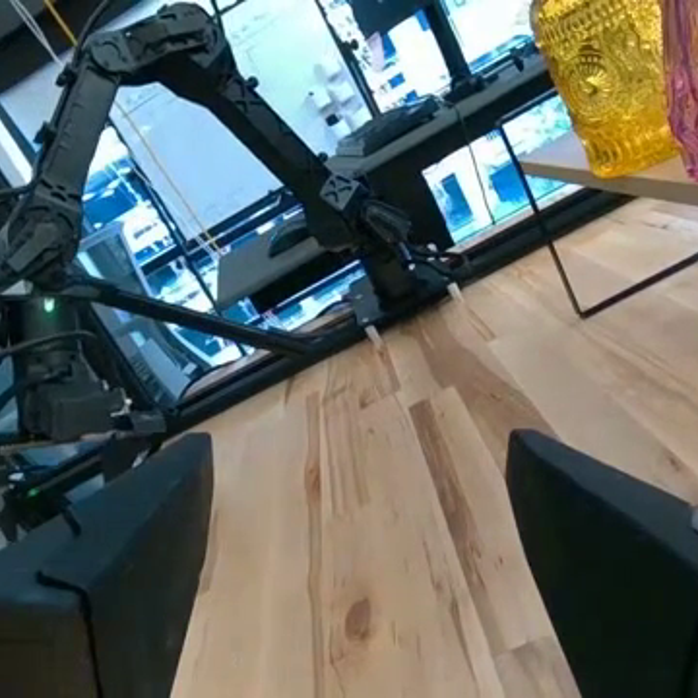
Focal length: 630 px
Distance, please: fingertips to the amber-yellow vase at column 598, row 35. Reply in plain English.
Straight-line range from the fingertips to the amber-yellow vase at column 598, row 35: 11.9 in.
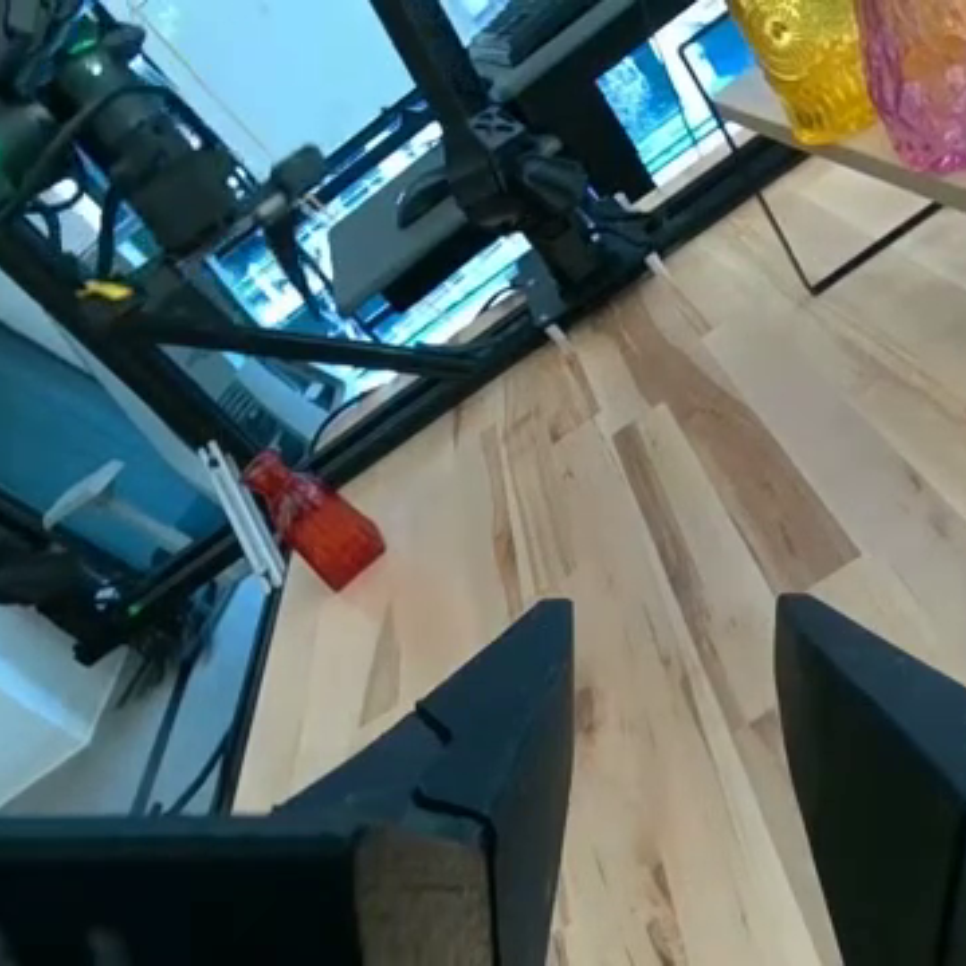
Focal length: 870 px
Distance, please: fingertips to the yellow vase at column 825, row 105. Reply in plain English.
Straight-line range from the fingertips to the yellow vase at column 825, row 105: 12.3 in.
